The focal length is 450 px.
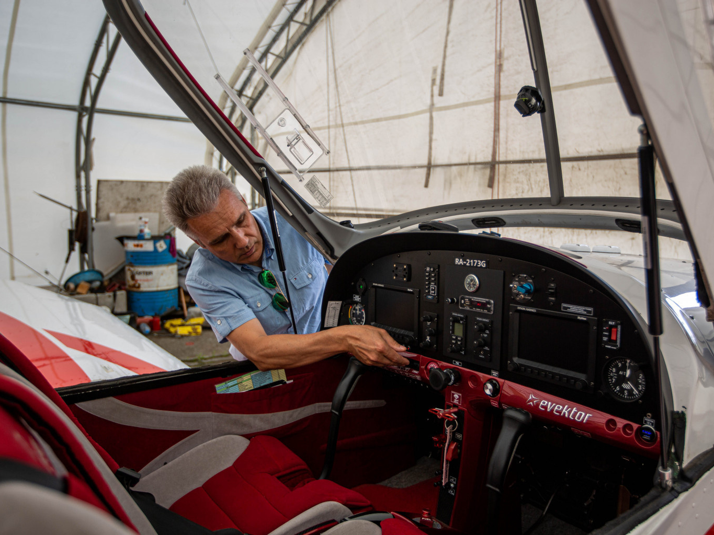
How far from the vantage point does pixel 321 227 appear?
184 cm

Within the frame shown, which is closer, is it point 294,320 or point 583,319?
point 583,319

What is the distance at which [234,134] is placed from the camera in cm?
161

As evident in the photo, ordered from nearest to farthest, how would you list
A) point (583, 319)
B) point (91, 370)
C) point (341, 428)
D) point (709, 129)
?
point (709, 129) < point (583, 319) < point (341, 428) < point (91, 370)

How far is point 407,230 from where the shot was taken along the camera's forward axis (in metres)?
1.53

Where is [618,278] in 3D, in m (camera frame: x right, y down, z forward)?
(0.62, 0.03, 1.03)

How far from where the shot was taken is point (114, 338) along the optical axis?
366 centimetres

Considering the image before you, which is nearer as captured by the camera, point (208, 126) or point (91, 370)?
point (208, 126)

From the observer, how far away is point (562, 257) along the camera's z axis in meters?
1.10

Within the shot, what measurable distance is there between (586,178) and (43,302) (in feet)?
15.4

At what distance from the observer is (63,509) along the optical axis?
1.02ft

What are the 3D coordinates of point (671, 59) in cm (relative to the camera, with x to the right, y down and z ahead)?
(44, -29, 60)

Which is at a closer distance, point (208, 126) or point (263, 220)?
point (208, 126)

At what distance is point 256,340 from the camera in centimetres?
158

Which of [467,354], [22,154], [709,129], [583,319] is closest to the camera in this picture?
[709,129]

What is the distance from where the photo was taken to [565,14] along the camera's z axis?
3.93 feet

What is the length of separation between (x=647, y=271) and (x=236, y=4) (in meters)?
1.44

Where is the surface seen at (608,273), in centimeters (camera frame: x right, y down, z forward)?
(61, 1, 105)

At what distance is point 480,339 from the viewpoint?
1.33 metres

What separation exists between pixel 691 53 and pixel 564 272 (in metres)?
0.59

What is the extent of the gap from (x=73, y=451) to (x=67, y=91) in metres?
7.03

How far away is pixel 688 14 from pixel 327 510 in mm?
1258

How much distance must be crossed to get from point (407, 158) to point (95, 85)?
6.04 m
